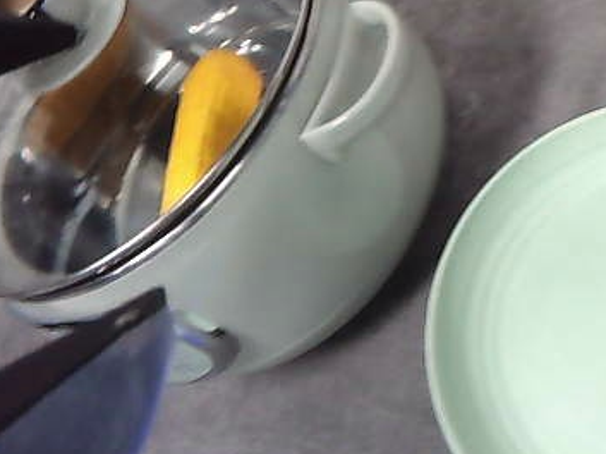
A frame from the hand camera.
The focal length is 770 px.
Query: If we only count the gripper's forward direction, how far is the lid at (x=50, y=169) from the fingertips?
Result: 0.290 m
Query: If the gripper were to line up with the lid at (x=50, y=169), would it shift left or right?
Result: left
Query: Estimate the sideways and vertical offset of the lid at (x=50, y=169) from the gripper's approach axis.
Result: left by 0.205 m, down by 0.092 m
